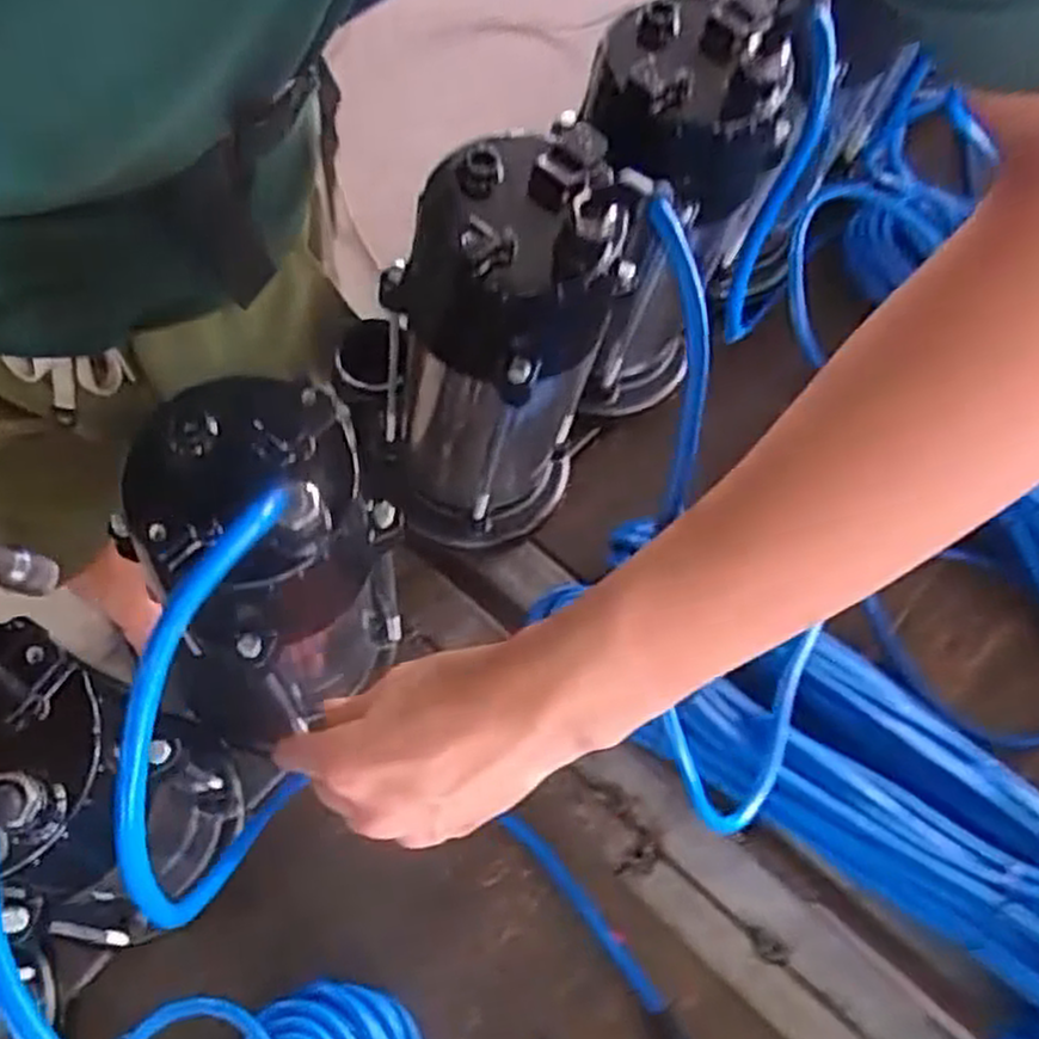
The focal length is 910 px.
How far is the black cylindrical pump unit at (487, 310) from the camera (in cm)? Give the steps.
Edge pixels: (559, 120), (428, 541)
True size ≈ 22.0 cm
Apparent size = √((559 − 428)² + (541 − 120)²) = 441 px
Depth = focal length × true size ÷ apparent size = 910 × 22.0 ÷ 441 = 45.4 cm
